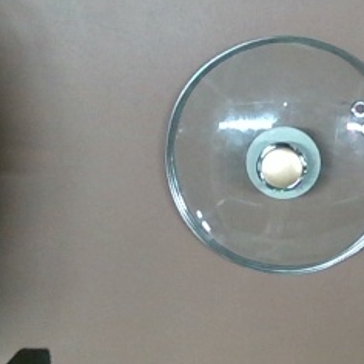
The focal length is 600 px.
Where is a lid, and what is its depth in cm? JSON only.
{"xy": [284, 155], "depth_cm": 54.2}
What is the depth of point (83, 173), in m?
0.623
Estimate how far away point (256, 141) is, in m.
0.570
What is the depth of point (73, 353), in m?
0.660
